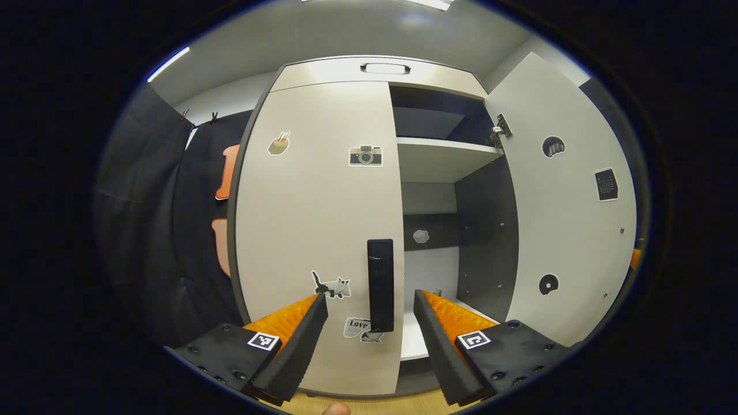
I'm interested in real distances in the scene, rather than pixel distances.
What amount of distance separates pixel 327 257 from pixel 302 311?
12.0 centimetres

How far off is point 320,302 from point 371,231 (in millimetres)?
120

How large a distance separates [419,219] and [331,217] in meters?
0.364

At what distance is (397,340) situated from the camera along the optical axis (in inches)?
8.06

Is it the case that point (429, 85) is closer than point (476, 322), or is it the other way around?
point (476, 322)

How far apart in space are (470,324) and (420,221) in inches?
18.53

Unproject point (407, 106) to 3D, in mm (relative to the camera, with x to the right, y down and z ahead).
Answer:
(101, -296, 394)

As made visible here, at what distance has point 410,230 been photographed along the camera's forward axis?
0.532 m

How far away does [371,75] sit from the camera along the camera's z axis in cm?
28.6

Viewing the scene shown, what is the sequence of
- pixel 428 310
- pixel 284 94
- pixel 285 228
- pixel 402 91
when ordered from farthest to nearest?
pixel 402 91 → pixel 284 94 → pixel 285 228 → pixel 428 310

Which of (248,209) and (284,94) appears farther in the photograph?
(284,94)

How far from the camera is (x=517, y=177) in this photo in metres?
0.265

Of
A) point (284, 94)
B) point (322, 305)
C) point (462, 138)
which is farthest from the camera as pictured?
point (462, 138)

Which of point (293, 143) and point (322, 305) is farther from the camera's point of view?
point (293, 143)

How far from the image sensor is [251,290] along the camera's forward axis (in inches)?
8.50

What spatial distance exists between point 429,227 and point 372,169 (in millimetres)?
366

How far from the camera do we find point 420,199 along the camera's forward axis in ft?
1.792

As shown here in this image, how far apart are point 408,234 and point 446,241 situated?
13.0 centimetres

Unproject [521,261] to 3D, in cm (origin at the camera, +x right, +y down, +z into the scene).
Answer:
(29.2, 11.3, 24.8)

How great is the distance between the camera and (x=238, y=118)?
2.324ft

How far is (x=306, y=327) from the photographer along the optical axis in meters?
0.088

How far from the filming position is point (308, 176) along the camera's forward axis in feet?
0.803

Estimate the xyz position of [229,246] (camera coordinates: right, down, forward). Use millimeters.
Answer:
(-217, 67, 223)
